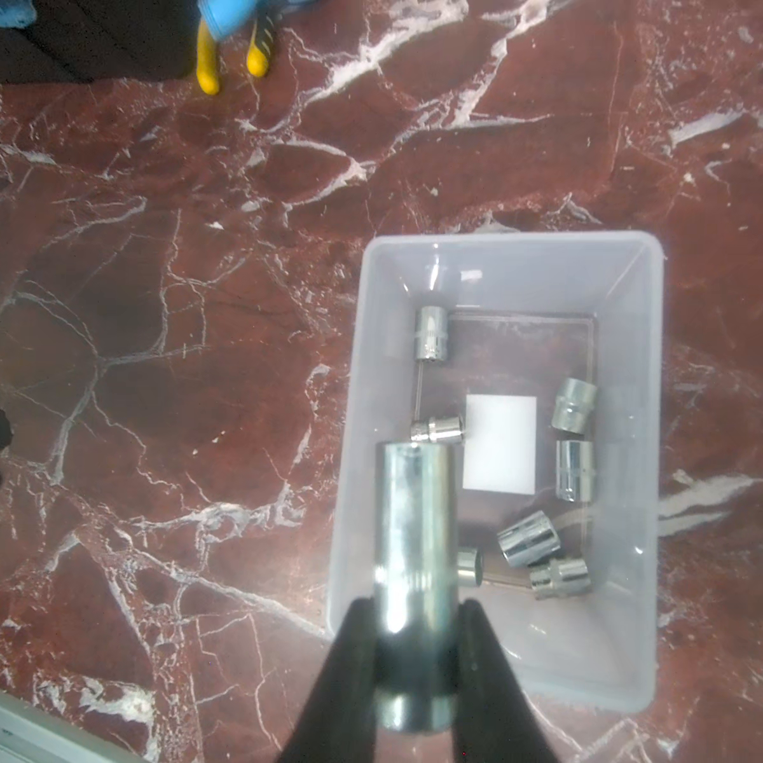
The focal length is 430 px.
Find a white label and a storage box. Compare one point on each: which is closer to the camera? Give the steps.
White label: pixel (498, 442), depth ≈ 22.0 cm
Storage box: pixel (353, 397), depth ≈ 16.5 cm
Compare the depths: 16.5 < 22.0
Closer to the camera: storage box
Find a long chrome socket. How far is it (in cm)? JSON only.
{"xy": [416, 521], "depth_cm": 8.1}
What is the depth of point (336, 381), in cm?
24.8
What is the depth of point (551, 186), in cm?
23.4
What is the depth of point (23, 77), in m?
0.338
